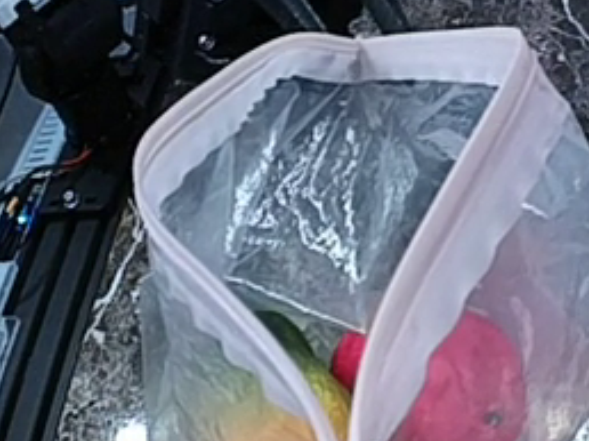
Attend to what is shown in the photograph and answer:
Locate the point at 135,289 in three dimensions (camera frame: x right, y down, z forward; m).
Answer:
(-0.113, 0.049, 0.550)

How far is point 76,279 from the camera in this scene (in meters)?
0.568

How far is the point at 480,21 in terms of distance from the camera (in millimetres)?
648

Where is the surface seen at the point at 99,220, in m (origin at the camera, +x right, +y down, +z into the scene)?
(-0.154, 0.001, 0.605)

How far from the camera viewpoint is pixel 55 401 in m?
0.508

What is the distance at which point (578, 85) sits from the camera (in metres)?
0.568

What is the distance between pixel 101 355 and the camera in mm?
519

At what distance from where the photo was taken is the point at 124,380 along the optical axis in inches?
19.72

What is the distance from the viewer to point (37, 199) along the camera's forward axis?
0.633 metres

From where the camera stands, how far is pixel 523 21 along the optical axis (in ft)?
2.077

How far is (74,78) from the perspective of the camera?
58.0 cm
